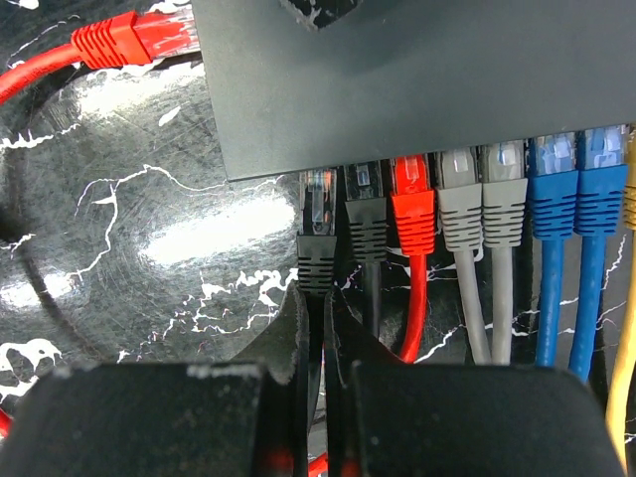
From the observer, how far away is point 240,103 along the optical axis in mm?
113

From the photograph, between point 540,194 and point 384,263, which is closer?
point 540,194

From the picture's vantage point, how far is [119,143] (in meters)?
0.143

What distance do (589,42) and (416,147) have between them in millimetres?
52

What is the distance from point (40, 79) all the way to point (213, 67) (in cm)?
7.7

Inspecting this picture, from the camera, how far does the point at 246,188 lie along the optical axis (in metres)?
0.144

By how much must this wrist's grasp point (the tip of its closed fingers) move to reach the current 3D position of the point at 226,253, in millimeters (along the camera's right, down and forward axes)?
(-36, -15, 3)

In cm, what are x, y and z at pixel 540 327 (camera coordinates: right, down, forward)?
(8.0, 3.1, 14.2)

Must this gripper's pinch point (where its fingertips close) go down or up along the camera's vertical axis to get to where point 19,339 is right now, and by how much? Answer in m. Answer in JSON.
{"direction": "down", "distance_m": 0.023}

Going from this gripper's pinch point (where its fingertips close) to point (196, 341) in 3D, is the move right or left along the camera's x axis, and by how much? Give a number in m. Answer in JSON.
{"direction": "left", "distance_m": 0.051}

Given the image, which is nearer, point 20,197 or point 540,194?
point 540,194

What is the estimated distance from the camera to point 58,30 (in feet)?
0.440

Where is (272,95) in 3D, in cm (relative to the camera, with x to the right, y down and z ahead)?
(-1.4, -4.2, 11.2)

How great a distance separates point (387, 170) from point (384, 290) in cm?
4.9

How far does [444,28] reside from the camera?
0.340 feet

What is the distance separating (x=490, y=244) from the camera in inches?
5.07

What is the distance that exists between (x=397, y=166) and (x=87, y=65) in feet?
0.357

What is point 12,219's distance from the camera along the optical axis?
155 mm

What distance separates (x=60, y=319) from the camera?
0.165m

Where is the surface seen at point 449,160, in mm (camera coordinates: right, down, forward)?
(39, -25, 119)

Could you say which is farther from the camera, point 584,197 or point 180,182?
point 180,182

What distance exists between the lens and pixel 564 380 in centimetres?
3.3

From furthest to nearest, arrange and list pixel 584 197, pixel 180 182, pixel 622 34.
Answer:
pixel 180 182 > pixel 584 197 > pixel 622 34

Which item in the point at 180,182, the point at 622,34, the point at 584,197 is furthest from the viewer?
the point at 180,182

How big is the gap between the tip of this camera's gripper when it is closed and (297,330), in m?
0.052

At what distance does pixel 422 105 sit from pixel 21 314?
18.2cm

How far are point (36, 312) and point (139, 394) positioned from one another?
172 millimetres
